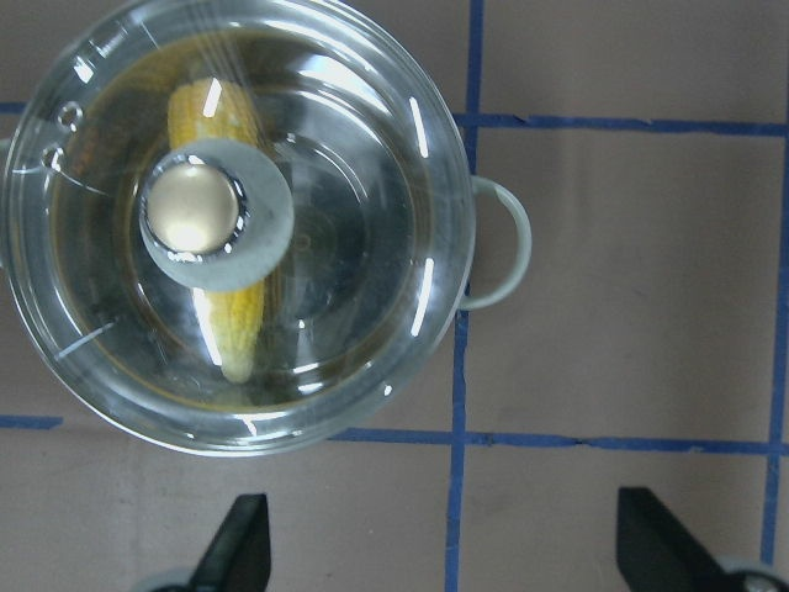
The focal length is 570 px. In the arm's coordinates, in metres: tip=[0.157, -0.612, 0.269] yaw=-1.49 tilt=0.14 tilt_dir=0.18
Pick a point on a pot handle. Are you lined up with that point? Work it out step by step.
Pot handle: pixel (504, 241)
Spot straight below the gripper: (420, 385)
Error right in the image ≈ 0.064 m
Error up in the image ≈ 0.105 m
Image right, in the arm's axes = (cos(yaw), sin(yaw)) = (cos(-1.49), sin(-1.49)) = (0.081, -0.997)
Image up, in the arm's axes = (-sin(yaw), cos(yaw)) = (0.997, 0.081)
Move = error right × image right + error up × image up = 0.064 × (0.081, -0.997) + 0.105 × (0.997, 0.081) = (0.110, -0.055) m
Target = tip + move = (0.157, -0.612) + (0.110, -0.055) = (0.267, -0.667) m
Distance to move = √(0.110² + (-0.055)²) = 0.123 m
Lined up (within 0.02 m)? 0.123 ≥ 0.02, so no
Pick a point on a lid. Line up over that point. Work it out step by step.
Lid: pixel (359, 221)
Spot straight below the gripper: (420, 385)
Error right in the image ≈ -0.039 m
Error up in the image ≈ 0.115 m
Image right, in the arm's axes = (cos(yaw), sin(yaw)) = (cos(-1.49), sin(-1.49)) = (0.081, -0.997)
Image up, in the arm's axes = (-sin(yaw), cos(yaw)) = (0.997, 0.081)
Move = error right × image right + error up × image up = -0.039 × (0.081, -0.997) + 0.115 × (0.997, 0.081) = (0.111, 0.048) m
Target = tip + move = (0.157, -0.612) + (0.111, 0.048) = (0.268, -0.564) m
Distance to move = √(0.111² + 0.048²) = 0.121 m
Lined up already (within 0.02 m)? 0.121 ≥ 0.02, so no
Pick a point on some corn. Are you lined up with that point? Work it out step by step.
Corn: pixel (236, 327)
Spot straight below the gripper: (420, 385)
Error right in the image ≈ -0.106 m
Error up in the image ≈ 0.047 m
Image right, in the arm's axes = (cos(yaw), sin(yaw)) = (cos(-1.49), sin(-1.49)) = (0.081, -0.997)
Image up, in the arm's axes = (-sin(yaw), cos(yaw)) = (0.997, 0.081)
Move = error right × image right + error up × image up = -0.106 × (0.081, -0.997) + 0.047 × (0.997, 0.081) = (0.038, 0.109) m
Target = tip + move = (0.157, -0.612) + (0.038, 0.109) = (0.195, -0.503) m
Distance to move = √(0.038² + 0.109²) = 0.115 m
Lined up (within 0.02 m)? 0.115 ≥ 0.02, so no
